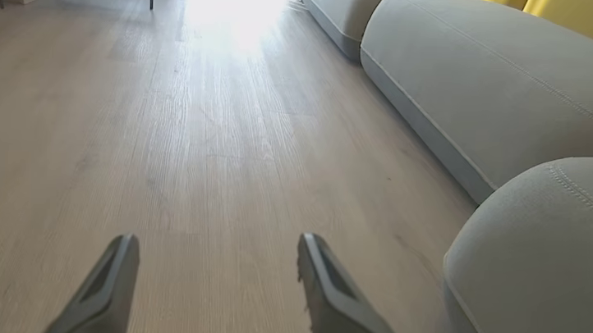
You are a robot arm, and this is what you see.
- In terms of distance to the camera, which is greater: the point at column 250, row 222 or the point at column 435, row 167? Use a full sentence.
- Given the point at column 250, row 222 and the point at column 435, row 167, the farther one from the lens is the point at column 435, row 167.
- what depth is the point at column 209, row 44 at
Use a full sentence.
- Along the camera's viewing axis, the point at column 209, row 44 is 183.1 centimeters out.
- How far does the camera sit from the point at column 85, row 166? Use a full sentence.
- From the lens, the point at column 85, row 166 is about 88.3 centimeters away.
